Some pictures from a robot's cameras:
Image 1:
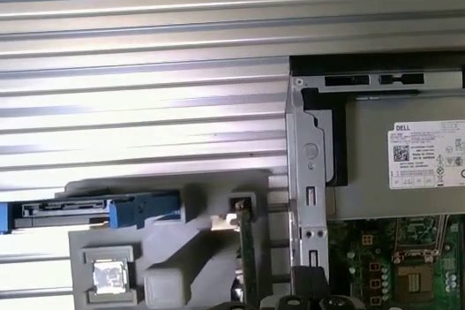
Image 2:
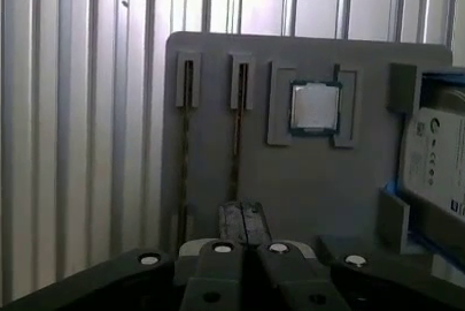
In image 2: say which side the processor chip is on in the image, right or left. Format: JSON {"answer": "right"}
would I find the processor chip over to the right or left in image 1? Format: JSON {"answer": "left"}
